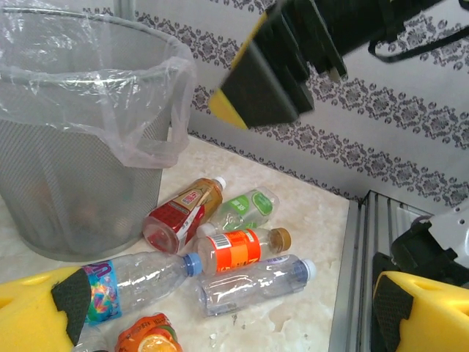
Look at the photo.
**Question:** Measuring in pixels up from the bottom edge of the photo, is the orange bottle at 170,225 at a lesser height than the blue-capped bottle at 227,292?
**Answer:** No.

**Question:** If pixel rows were numbered from the bottom of the photo upward, which of the orange bottle at 170,225 or the blue-capped bottle at 227,292 would sit on a lower-numbered row?
**Answer:** The blue-capped bottle.

**Question:** If someone said the camera shows the orange bottle at 170,225 on the gripper's right, would you disagree or agree?
**Answer:** Disagree.

